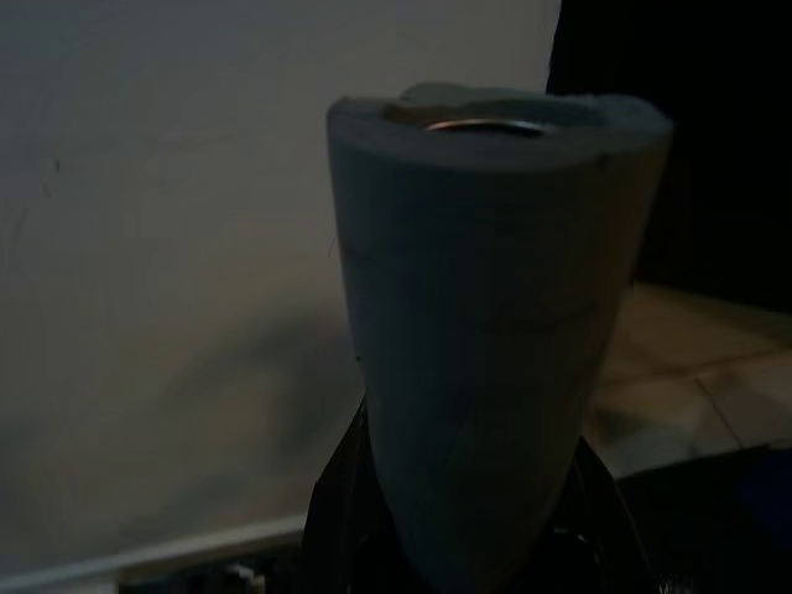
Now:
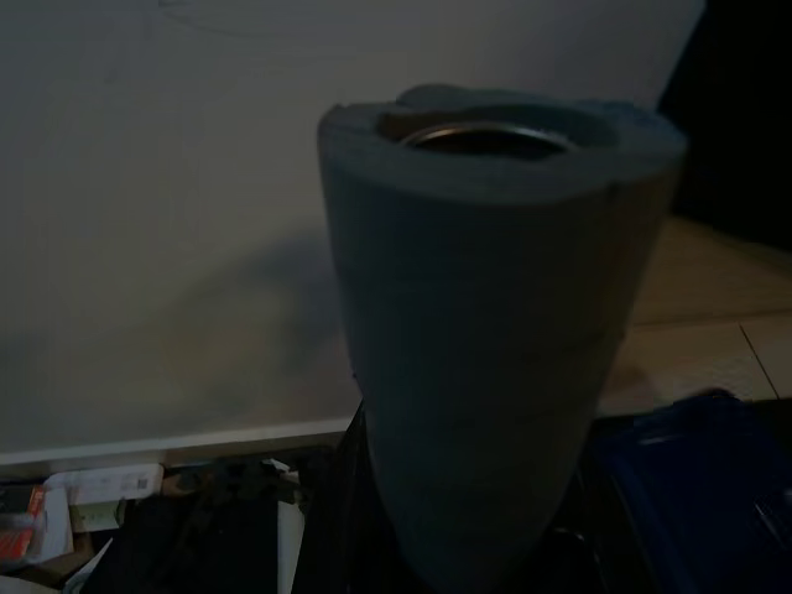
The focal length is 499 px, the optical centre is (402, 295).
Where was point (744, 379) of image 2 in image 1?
[705, 432]
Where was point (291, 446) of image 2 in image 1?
[258, 549]
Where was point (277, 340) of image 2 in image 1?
[233, 437]
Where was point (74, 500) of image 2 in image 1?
out of view
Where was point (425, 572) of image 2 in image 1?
on the gripper
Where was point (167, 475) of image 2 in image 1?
out of view
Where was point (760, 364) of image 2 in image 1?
[718, 415]
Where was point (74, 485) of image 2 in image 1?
out of view
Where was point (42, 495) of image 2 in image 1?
out of view
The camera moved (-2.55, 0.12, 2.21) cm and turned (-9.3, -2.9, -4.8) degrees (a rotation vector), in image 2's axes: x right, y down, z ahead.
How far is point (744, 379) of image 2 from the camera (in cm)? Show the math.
In image 1: (705, 432)
Lens distortion: small
With the camera's turn undone = (705, 432) rotated by (9.3, 2.9, 4.8) degrees = (720, 376)
Disparity in x = 720 - 744 = -24 px
Pixels from centre = 720 - 402 = 318 px
Depth = (focal length * move right - pixels from centre * move ahead) / disparity = (499 * (-2.55) - 318 * 2.21) / (-24) = (-1272.45 - 702.78) / (-24) = -1975.23 / (-24) = 82.3 cm
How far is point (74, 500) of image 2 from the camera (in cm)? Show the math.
In image 1: out of view, so can't triangulate
Estimated depth ≈ 64.3 cm
